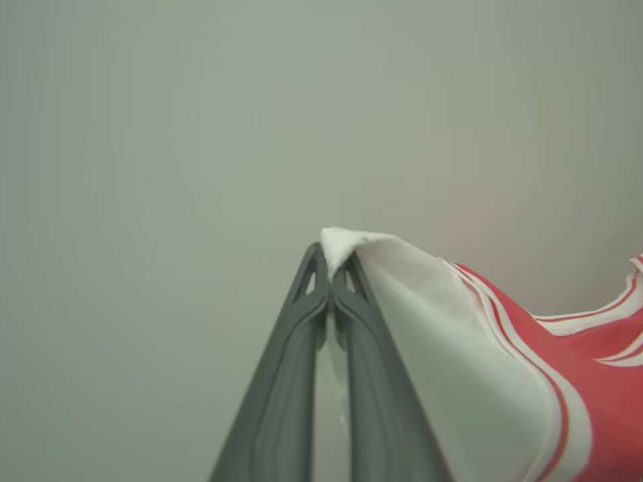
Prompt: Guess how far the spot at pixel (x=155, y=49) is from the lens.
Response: 11.9 inches.

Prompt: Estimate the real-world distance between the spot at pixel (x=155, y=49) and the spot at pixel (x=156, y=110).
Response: 2.3 inches.

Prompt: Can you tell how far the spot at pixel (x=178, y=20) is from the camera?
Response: 11.8 inches.

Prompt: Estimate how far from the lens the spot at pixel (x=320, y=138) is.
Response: 13.0 inches.

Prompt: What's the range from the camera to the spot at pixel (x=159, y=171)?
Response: 12.7 inches.

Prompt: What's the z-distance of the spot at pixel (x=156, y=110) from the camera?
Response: 12.2 inches.

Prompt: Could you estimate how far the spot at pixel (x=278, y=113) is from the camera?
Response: 12.5 inches.

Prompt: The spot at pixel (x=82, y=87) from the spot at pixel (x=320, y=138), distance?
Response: 9.5 inches.

